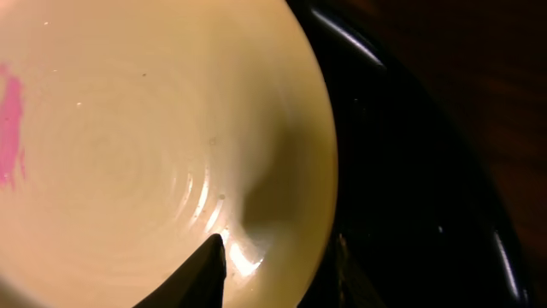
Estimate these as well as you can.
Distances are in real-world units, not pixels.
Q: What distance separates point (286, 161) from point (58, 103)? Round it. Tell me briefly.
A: That's roughly 10 cm.
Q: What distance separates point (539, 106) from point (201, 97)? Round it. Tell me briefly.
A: That's roughly 14 cm.
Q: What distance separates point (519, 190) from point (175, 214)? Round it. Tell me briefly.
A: That's roughly 14 cm.
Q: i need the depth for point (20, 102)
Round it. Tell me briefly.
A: About 11 cm.
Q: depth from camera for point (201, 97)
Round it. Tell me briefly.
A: Maybe 11 cm.
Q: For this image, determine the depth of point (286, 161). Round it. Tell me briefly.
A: Maybe 9 cm.
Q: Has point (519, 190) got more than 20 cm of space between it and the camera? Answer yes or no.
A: No
